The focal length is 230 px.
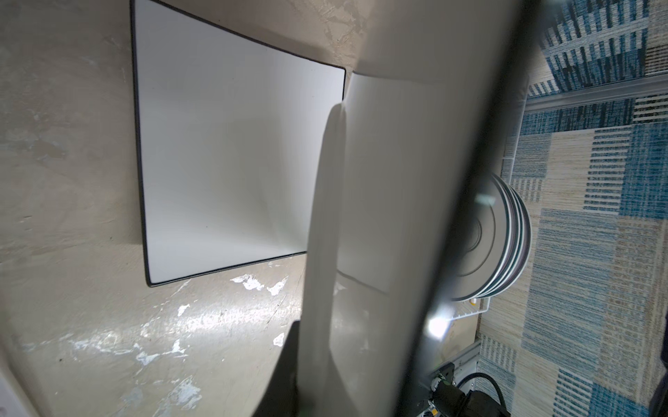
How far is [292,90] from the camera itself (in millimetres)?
262

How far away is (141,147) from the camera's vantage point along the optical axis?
0.188m

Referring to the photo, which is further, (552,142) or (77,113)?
(552,142)

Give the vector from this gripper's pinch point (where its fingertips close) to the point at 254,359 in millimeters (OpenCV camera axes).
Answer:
(-84, 137, 203)

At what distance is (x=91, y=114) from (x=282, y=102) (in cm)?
16.3

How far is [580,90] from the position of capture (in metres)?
0.647

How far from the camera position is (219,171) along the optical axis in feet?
0.731

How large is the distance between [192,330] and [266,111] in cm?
23.3

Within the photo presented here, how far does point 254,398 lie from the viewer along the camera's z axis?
302mm

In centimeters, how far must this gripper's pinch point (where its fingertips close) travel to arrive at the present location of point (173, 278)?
16.9

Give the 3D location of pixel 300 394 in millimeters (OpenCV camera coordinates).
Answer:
(-5, 48, 62)

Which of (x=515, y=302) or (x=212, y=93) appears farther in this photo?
(x=515, y=302)

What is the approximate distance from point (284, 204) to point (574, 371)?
35.36 inches

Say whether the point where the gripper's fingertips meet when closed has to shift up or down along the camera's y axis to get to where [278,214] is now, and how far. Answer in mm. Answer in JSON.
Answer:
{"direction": "up", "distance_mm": 37}

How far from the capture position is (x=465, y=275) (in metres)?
0.319

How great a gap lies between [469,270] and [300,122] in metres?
0.286

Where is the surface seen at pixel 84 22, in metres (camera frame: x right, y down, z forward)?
(-0.186, -0.132, 0.182)

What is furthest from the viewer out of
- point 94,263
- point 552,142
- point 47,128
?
point 552,142

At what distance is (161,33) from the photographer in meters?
0.187

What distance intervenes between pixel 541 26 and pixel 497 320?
2.499ft

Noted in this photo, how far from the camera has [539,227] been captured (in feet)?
2.306

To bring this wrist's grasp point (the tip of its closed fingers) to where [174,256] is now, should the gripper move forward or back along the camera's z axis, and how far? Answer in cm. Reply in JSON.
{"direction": "forward", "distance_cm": 11.1}

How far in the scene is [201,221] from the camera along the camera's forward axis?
0.218m

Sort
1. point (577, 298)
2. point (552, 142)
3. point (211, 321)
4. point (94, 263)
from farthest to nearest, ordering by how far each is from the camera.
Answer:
1. point (552, 142)
2. point (577, 298)
3. point (211, 321)
4. point (94, 263)

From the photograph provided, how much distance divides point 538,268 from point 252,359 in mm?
838

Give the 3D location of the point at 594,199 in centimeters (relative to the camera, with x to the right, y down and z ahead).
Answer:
(73.0, -0.5, 62.1)
